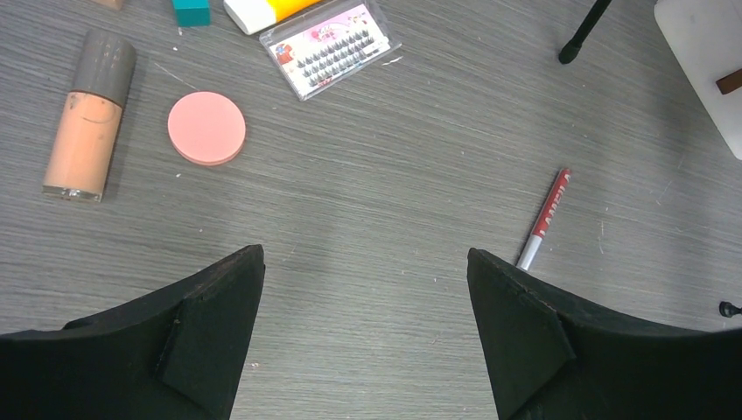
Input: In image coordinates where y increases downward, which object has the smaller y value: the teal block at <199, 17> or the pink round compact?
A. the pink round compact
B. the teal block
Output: B.
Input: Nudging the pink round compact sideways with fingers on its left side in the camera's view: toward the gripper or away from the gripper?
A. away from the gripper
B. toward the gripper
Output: B.
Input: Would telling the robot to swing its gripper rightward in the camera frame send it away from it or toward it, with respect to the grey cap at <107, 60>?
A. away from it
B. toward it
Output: A.
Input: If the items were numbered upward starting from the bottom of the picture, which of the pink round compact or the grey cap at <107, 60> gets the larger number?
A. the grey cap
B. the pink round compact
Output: A.
